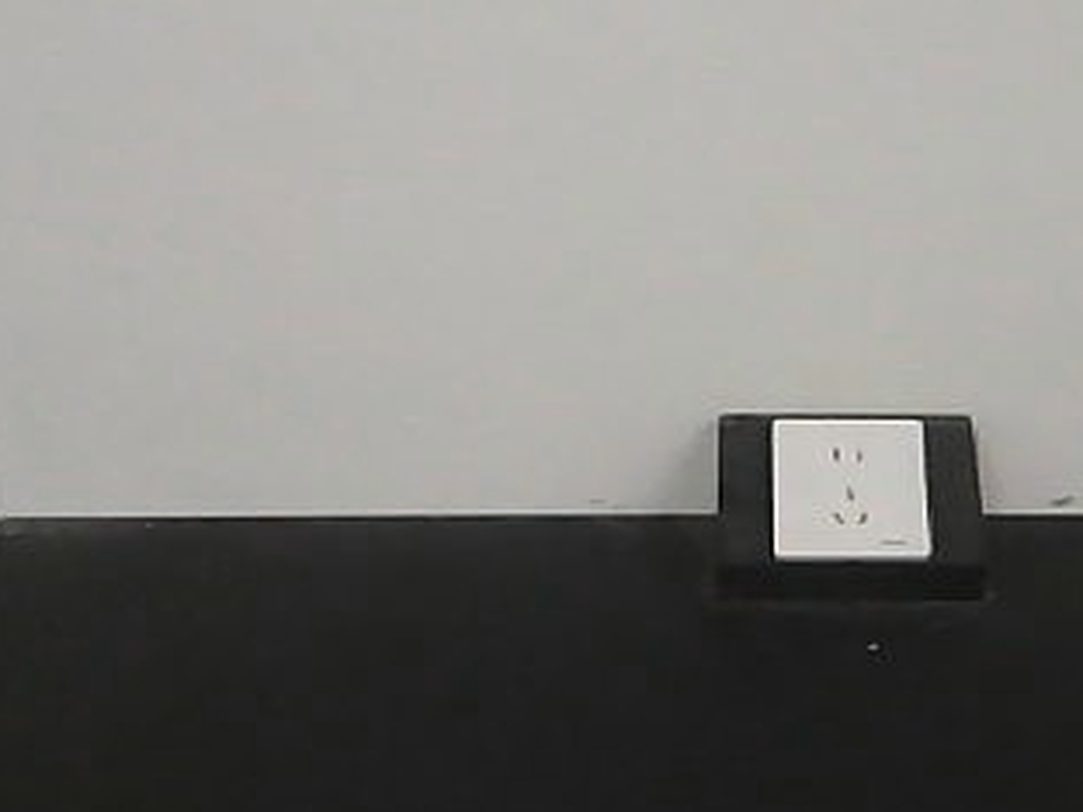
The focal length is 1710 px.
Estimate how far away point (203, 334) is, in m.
0.96
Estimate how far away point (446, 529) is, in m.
1.00
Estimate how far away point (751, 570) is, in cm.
92.5
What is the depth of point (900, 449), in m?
0.95
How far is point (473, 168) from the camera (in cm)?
91.8
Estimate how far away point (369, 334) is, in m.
0.96
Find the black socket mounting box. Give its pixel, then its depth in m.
(748, 563), 0.925 m
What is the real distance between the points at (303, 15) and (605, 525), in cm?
33.6
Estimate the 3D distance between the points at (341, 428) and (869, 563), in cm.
31.5
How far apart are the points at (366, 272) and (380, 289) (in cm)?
1.3
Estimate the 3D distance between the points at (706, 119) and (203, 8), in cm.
26.7
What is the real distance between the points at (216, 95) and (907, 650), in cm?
46.7
